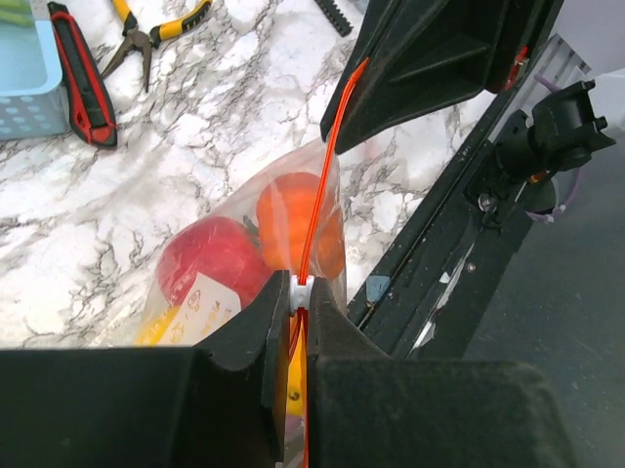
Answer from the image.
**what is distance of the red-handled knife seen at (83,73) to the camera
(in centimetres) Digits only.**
37.4

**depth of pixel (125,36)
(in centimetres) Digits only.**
40.8

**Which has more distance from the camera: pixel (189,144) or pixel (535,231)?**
pixel (535,231)

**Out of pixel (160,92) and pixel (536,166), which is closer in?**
pixel (160,92)

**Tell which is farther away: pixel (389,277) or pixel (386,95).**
pixel (389,277)

